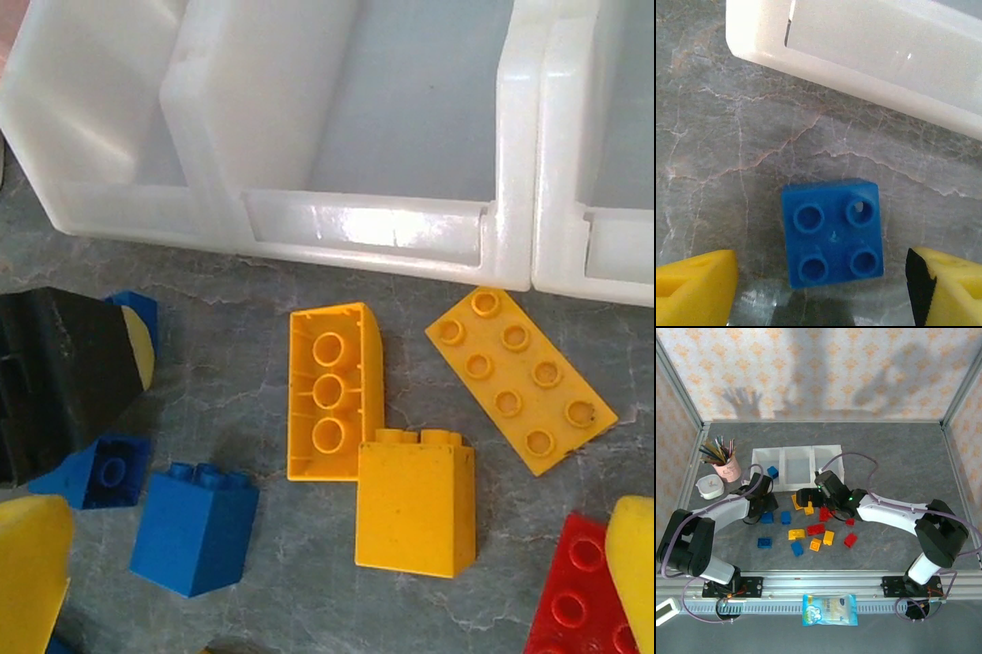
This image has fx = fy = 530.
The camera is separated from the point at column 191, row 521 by 20.0 cm.
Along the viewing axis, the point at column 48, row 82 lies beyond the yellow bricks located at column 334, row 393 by 5.4 cm.
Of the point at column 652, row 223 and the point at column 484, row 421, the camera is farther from the point at column 484, row 421.
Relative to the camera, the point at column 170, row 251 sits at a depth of 28.4 cm.
